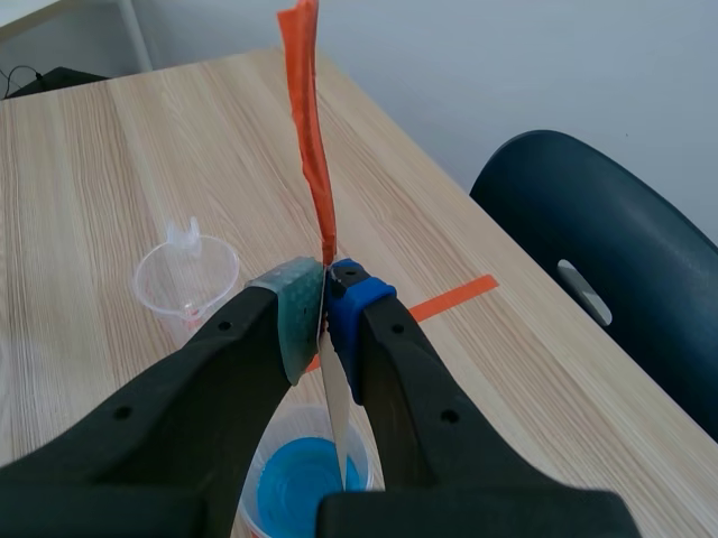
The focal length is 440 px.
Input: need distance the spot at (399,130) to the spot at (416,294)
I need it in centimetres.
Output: approximately 32.8 centimetres
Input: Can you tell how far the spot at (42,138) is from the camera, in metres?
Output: approximately 0.675 metres
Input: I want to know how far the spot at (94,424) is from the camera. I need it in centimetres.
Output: approximately 6.1 centimetres
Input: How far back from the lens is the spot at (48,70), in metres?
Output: approximately 1.386 metres
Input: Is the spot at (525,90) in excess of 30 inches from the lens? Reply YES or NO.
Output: YES
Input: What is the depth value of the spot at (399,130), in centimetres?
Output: approximately 71.2 centimetres
